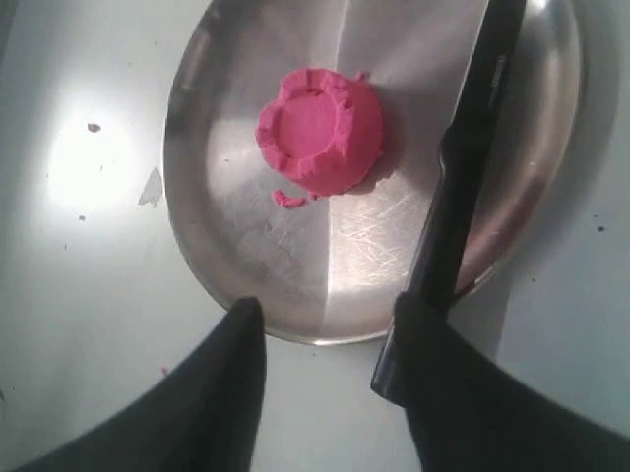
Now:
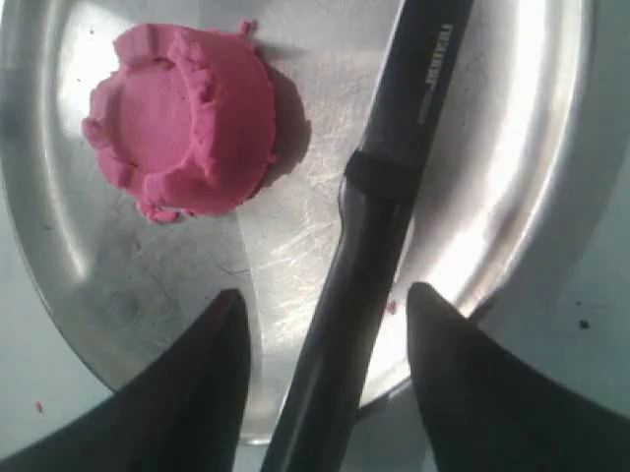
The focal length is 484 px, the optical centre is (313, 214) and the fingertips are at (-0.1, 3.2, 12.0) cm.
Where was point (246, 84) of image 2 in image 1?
[367, 104]
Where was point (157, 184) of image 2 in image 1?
[309, 163]
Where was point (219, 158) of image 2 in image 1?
[350, 146]
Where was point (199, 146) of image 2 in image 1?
[340, 135]
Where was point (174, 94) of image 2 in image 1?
[321, 110]
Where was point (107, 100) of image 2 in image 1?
[273, 116]
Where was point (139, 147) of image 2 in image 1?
[293, 144]
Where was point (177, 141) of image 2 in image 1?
[321, 138]
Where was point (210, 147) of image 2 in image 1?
[348, 136]
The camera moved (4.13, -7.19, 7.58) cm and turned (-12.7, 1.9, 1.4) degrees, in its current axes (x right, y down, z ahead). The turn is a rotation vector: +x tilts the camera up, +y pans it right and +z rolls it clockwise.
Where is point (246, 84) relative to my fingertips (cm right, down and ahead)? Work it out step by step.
Same point in image 1: (367, 104)
Lens distortion: small
Corrected for the turn = (367, 104) rotated by (12.7, -1.9, -1.4) degrees = (350, -18)
Parallax in x = 350 - 246 = 104 px
Pixels from centre = 350 - 313 = 37 px
Depth = (focal length · move right - pixels from centre · move ahead) / parallax = (484 · 4.13 - 37 · 7.58) / 104 = (1998.92 - 280.46) / 104 = 1718.46 / 104 = 16.5 cm
Right of the camera = (x - centre x) · depth / focal length = (246 - 313) · 16.5 / 484 = -2.3 cm
Down from the camera = (y - centre y) · depth / focal length = (84 - 214) · 16.5 / 484 = -4.4 cm
Offset = (right, down, depth) - fingertips = (-2.3, -4.4, 16.5) - (-0.1, 3.2, 12.0) = (-2.2, -7.6, 4.5) cm
Is that point where the fingertips would close? no
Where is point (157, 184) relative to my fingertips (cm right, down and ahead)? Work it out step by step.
Same point in image 1: (309, 163)
Lens distortion: small
Corrected for the turn = (309, 163) rotated by (12.7, -1.9, -1.4) degrees = (290, 50)
Parallax in y = 50 - 184 = -134 px
Pixels from centre = 50 - 214 = -164 px
Depth = (focal length · move down - pixels from centre · move ahead) / parallax = (484 · (-7.19) - (-164) · 7.58) / (-134) = (-3479.96 - (-1243.12)) / (-134) = -2236.84 / (-134) = 16.7 cm
Right of the camera = (x - centre x) · depth / focal length = (157 - 313) · 16.7 / 484 = -5.4 cm
Down from the camera = (y - centre y) · depth / focal length = (184 - 214) · 16.7 / 484 = -1.0 cm
Offset = (right, down, depth) - fingertips = (-5.4, -1.0, 16.7) - (-0.1, 3.2, 12.0) = (-5.3, -4.2, 4.7) cm
Is that point where the fingertips would close? no
